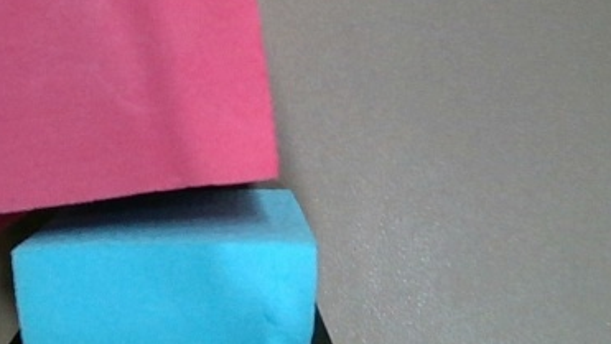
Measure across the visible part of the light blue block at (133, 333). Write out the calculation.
Real size ≈ 5.5 cm
Edge pixels: (23, 333), (310, 333)
Size in pixels = 310 - 23 = 287 px
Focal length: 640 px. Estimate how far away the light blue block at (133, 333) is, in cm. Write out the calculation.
Depth = focal length · real size / size in pixels = 640 · 5.5 / 287 = 12.3 cm
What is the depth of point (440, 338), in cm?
18.3
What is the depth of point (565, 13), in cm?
18.7
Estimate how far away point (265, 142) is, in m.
0.123
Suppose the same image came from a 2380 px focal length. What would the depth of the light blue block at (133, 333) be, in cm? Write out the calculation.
Depth = focal length · real size / size in pixels = 2380 · 5.5 / 287 = 45.6 cm
